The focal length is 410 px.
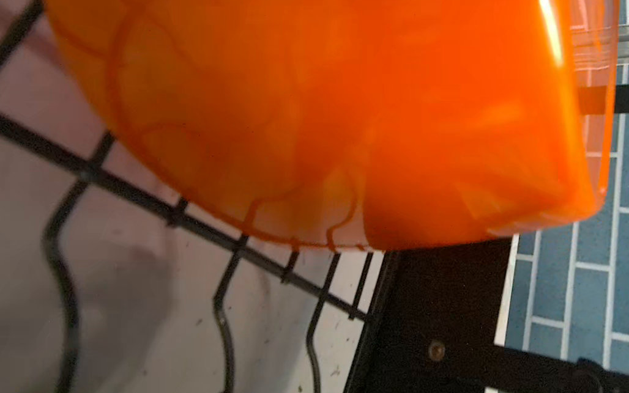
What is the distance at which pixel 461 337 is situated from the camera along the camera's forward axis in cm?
12.3

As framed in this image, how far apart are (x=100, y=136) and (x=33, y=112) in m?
0.012

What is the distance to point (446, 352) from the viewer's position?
12.5cm

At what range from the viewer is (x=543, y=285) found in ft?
1.371

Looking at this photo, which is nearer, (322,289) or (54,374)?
(54,374)

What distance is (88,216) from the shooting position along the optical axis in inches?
4.40

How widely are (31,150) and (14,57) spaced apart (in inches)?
0.68

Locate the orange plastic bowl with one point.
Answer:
(329, 31)

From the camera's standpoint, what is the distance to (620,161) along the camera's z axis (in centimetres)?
39.7

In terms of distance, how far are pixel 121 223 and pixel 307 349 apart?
3.26 inches

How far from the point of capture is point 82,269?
0.112 metres

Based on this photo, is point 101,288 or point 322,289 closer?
point 101,288

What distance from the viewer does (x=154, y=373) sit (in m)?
0.126

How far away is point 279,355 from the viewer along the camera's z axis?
15.8 centimetres

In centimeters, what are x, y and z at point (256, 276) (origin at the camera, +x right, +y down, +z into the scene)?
(-1.7, 2.4, 14.8)

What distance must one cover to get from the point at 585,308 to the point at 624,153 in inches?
6.78

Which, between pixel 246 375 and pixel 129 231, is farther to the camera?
pixel 246 375

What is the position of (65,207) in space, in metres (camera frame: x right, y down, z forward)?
(-0.051, 0.002, 0.109)
